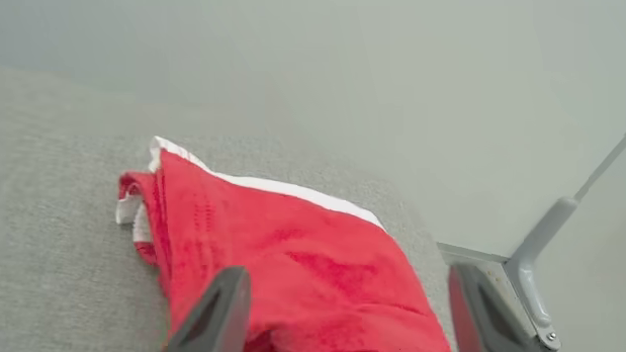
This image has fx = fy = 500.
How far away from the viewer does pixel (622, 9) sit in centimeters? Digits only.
66.2
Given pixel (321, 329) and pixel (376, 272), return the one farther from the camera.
pixel (376, 272)
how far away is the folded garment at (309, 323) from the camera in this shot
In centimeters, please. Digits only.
16.5
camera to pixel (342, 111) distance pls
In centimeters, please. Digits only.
71.0
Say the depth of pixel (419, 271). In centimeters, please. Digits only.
33.1
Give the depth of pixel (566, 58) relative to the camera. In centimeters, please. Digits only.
69.6
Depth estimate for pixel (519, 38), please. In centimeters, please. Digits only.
67.3
